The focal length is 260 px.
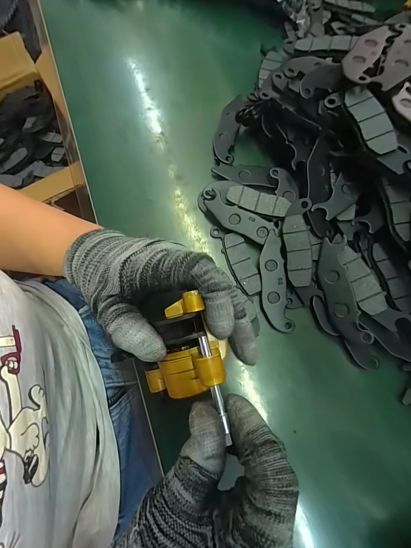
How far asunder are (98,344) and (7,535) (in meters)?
0.17

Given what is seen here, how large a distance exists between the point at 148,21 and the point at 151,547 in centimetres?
65.1

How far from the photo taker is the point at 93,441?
22.9 centimetres

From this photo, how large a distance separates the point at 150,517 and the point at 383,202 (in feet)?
0.96

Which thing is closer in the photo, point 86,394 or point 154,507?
point 154,507

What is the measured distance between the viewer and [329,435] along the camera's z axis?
71.9 cm

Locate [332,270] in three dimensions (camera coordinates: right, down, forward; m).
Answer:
(0.128, -0.004, 0.266)

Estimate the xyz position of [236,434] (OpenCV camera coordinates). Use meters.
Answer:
(0.016, 0.083, 0.135)

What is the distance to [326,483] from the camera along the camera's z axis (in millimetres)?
616

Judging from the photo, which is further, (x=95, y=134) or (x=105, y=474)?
(x=95, y=134)

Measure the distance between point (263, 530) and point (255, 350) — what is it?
86mm

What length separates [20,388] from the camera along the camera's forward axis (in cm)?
15.1

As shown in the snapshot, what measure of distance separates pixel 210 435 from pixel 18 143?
61.7cm

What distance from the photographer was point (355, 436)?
680 millimetres

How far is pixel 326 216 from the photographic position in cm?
26.7

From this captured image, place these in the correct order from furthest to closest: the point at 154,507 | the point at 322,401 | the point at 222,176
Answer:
the point at 322,401 → the point at 222,176 → the point at 154,507

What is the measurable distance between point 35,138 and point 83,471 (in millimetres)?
560

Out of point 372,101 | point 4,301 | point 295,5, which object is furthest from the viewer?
point 295,5

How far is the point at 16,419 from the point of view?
143mm

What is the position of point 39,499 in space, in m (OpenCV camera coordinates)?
(-0.094, 0.128, 0.147)

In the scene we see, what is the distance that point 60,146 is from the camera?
51.6 cm

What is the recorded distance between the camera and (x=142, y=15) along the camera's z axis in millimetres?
443

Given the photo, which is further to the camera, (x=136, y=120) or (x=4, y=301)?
(x=136, y=120)
